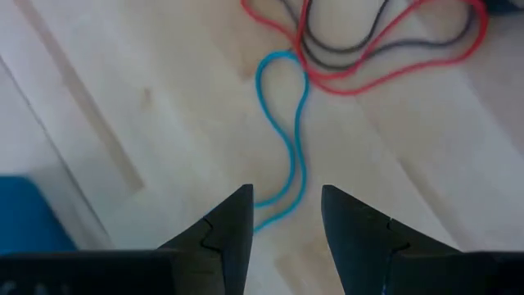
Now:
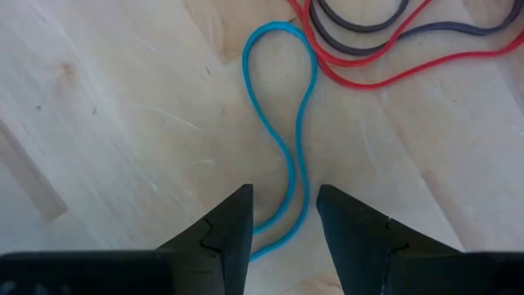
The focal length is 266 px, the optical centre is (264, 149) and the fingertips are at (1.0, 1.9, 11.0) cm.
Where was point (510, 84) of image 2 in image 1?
[470, 85]
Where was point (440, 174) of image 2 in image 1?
[412, 161]
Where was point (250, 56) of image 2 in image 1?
[261, 77]
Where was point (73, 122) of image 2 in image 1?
[151, 127]
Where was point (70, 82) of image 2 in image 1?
[149, 101]
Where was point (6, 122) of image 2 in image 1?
[115, 128]
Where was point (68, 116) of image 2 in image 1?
[148, 124]
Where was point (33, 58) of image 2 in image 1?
[127, 86]
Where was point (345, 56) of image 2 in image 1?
[330, 72]
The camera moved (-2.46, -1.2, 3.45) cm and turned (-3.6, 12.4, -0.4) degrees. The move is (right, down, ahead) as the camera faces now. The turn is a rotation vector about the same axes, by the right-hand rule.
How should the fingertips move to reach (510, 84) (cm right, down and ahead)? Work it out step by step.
Same point in image 1: (470, 85)
Lens distortion: small
Without the rotation = (470, 85) rotated by (3.6, -12.4, 0.4) degrees = (393, 77)
Parallax in x = 393 - 510 = -117 px
Pixels from centre = 393 - 264 = 129 px
Depth = (focal length * move right - pixels from centre * move ahead) / parallax = (266 * (-2.46) - 129 * 3.45) / (-117) = (-654.36 - 445.05) / (-117) = -1099.41 / (-117) = 9.4 cm
Right of the camera = (x - centre x) * depth / focal length = (510 - 264) * 9.4 / 266 = 8.7 cm
Down from the camera = (y - centre y) * depth / focal length = (84 - 149) * 9.4 / 266 = -2.3 cm
From the fingertips = (right, down, depth) - fingertips = (8.7, -2.3, 9.4) - (1.0, 1.9, 11.0) = (7.7, -4.2, -1.6) cm
Between the fingers? no
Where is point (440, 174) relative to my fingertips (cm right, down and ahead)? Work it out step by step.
Same point in image 1: (412, 161)
Lens distortion: small
Without the rotation = (412, 161) rotated by (3.6, -12.4, 0.4) degrees = (344, 145)
Parallax in x = 344 - 440 = -96 px
Pixels from centre = 344 - 264 = 80 px
Depth = (focal length * move right - pixels from centre * move ahead) / parallax = (266 * (-2.46) - 80 * 3.45) / (-96) = (-654.36 - 276) / (-96) = -930.36 / (-96) = 9.7 cm
Right of the camera = (x - centre x) * depth / focal length = (440 - 264) * 9.7 / 266 = 6.4 cm
Down from the camera = (y - centre y) * depth / focal length = (174 - 149) * 9.7 / 266 = 0.9 cm
From the fingertips = (right, down, depth) - fingertips = (6.4, 0.9, 9.7) - (1.0, 1.9, 11.0) = (5.4, -1.0, -1.3) cm
Between the fingers? no
